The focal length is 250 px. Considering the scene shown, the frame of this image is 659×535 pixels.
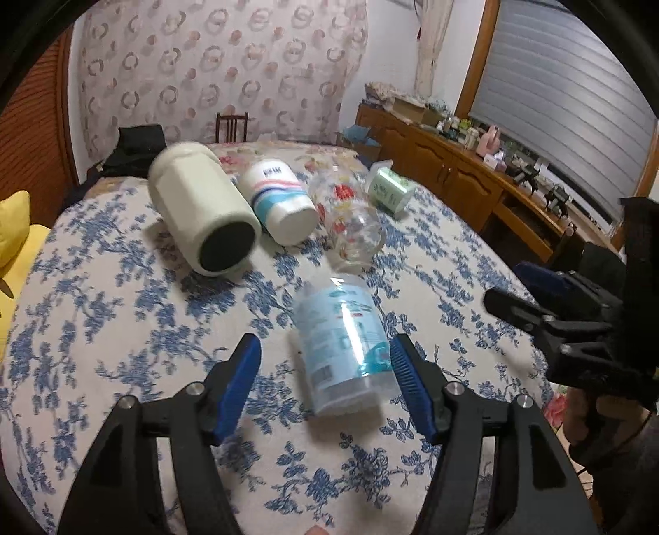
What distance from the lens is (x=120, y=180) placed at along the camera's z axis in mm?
702

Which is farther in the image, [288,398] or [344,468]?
[288,398]

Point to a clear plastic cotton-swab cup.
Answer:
(343, 350)

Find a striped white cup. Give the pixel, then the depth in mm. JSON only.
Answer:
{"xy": [280, 206], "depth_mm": 226}

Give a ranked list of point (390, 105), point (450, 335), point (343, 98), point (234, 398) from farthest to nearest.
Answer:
point (343, 98), point (390, 105), point (450, 335), point (234, 398)

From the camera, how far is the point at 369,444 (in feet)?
0.447

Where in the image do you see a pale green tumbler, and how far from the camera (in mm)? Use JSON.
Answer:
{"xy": [201, 213], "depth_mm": 166}

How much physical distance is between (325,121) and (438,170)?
3.562ft

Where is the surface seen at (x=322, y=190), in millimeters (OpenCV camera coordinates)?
(-6, -89, 262)

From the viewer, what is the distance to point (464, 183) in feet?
3.894

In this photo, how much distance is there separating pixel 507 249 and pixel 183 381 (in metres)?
1.463

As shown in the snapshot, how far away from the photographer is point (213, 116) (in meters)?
1.483

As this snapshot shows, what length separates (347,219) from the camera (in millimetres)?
238

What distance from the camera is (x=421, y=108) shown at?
4.396 feet

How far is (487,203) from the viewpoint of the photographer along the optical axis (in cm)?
108.2

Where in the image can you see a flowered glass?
(350, 224)

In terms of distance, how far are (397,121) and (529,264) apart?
178.2 centimetres

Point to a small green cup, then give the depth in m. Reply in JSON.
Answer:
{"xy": [389, 191], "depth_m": 0.336}

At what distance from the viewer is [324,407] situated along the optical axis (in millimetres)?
119

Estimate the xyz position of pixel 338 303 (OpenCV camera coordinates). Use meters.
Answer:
(0.006, 0.017, 0.145)

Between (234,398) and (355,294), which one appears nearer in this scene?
(234,398)

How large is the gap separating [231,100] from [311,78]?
63.1 centimetres
